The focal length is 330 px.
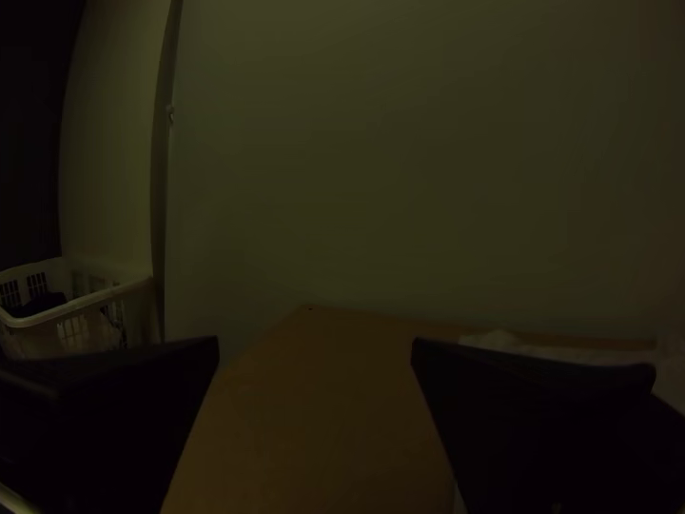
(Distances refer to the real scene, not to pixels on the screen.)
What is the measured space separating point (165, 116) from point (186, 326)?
1.720 ft

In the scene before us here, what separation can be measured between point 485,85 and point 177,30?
73.0 cm

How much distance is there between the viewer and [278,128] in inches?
23.03

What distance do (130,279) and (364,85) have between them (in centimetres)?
73.9

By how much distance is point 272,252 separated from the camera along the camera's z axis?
63.2cm

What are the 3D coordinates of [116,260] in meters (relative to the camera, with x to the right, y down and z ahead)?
(-0.631, 0.008, 0.769)

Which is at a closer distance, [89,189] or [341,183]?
[341,183]

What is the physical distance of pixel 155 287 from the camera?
745 mm

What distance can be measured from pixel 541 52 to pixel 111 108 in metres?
1.04

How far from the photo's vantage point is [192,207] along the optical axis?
0.66m

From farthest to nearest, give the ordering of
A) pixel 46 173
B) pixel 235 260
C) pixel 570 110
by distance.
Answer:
1. pixel 46 173
2. pixel 235 260
3. pixel 570 110

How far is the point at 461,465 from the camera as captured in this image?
7.0cm

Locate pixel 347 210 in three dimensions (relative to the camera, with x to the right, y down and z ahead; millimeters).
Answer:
(10, -82, 581)

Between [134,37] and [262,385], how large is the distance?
3.108ft

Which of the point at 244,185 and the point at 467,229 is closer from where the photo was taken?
the point at 467,229

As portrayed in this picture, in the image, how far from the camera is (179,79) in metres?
0.62

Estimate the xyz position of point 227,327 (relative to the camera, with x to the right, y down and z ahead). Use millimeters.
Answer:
(-255, 159, 694)

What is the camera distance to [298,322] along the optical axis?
1.700 ft

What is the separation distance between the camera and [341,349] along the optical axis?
1.424ft

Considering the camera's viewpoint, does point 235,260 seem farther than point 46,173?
No

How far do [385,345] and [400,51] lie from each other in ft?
1.64

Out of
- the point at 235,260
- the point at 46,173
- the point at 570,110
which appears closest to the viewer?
the point at 570,110

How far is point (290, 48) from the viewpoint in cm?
55.0
